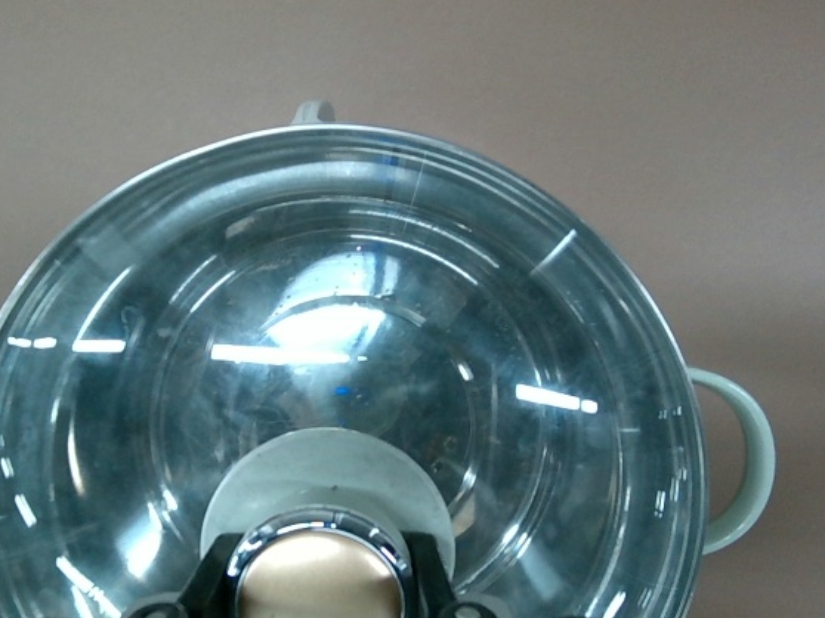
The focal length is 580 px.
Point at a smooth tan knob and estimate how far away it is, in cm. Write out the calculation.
Position in the image: (318, 600)
Edge pixels: (237, 607), (402, 607)
Span in the image = 402 - 237 = 165 px
True span ≈ 3.8 cm
Distance = focal length × true span / span in the image = 580 × 3.8 / 165 = 13.4 cm
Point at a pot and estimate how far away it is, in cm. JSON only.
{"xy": [371, 283], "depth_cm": 18.3}
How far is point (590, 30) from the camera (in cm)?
30.5
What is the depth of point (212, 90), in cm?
30.8
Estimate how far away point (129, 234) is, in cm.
17.0
